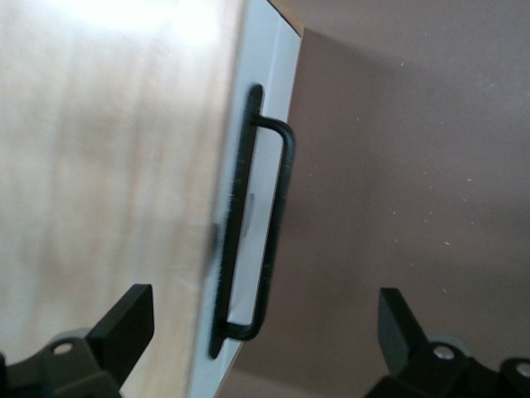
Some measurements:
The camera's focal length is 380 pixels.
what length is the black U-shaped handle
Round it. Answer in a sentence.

It comes to about 16 cm.

